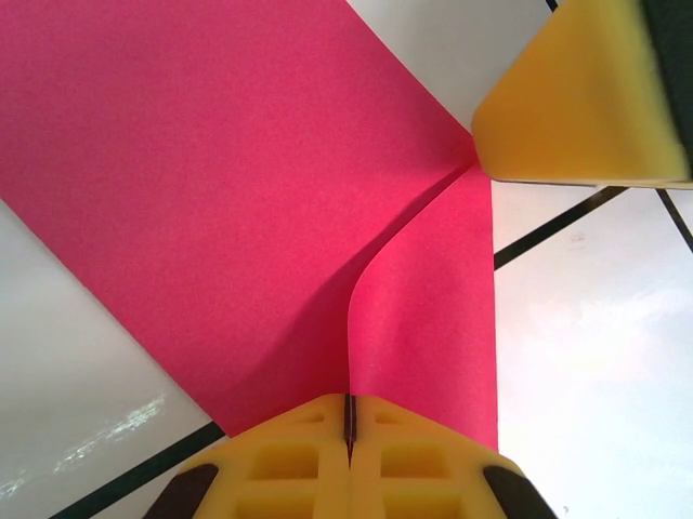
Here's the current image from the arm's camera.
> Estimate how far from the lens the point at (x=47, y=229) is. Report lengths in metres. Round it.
Approximately 0.09 metres.
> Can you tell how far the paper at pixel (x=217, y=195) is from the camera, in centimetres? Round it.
Approximately 10 centimetres.
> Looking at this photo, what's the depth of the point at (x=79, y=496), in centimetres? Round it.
Approximately 8 centimetres.
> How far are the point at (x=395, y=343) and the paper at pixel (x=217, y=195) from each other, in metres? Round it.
Approximately 0.05 metres.
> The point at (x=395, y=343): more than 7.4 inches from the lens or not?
No.
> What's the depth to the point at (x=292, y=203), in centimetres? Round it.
Approximately 10 centimetres.
